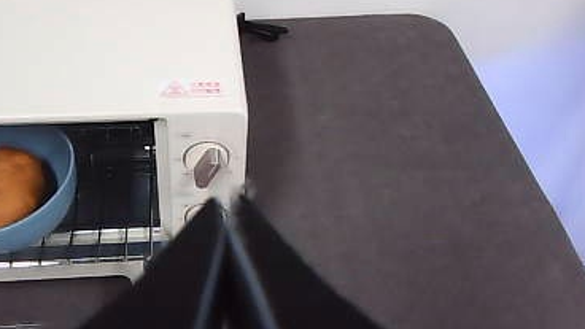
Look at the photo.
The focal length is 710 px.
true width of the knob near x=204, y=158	0.031 m
